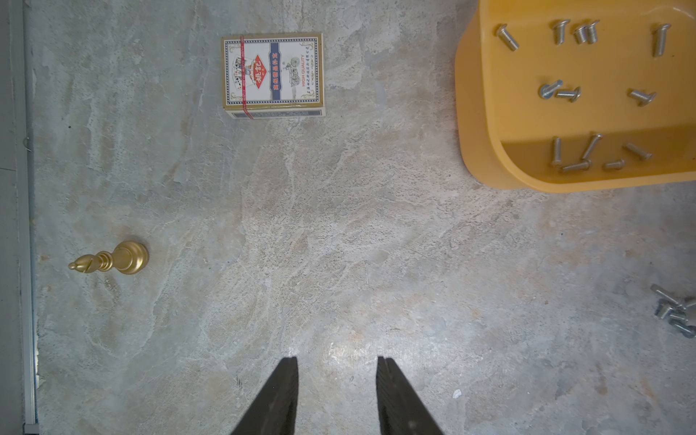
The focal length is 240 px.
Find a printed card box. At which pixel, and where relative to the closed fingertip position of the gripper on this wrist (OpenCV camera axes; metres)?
(272,73), offset (-0.056, -0.174, 0.111)

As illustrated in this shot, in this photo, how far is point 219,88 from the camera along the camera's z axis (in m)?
0.226

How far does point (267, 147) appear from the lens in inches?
8.91

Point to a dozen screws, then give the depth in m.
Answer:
(566,94), 0.214 m

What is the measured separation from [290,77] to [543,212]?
25.4 centimetres

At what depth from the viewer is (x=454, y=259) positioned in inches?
8.89

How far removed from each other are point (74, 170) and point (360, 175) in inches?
10.60

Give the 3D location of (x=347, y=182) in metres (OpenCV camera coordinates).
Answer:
(0.008, -0.039, 0.226)

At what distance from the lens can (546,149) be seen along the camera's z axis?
0.219 m

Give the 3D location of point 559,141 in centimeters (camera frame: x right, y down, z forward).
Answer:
(19.6, -7.1, 21.6)

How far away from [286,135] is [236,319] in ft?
0.552

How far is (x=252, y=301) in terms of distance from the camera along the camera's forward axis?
22.9cm

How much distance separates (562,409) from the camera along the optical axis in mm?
227

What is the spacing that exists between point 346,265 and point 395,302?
0.056 meters

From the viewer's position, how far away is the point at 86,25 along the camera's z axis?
22.6cm

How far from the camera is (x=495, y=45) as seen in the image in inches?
8.54
